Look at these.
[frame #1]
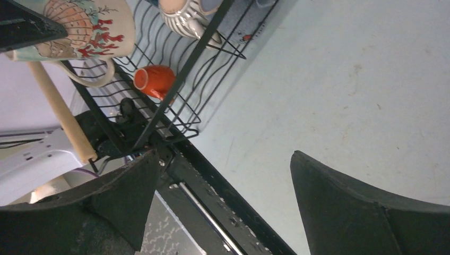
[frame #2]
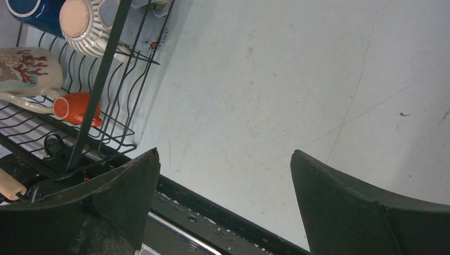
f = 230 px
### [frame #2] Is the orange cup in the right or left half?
left

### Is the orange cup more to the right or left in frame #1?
left

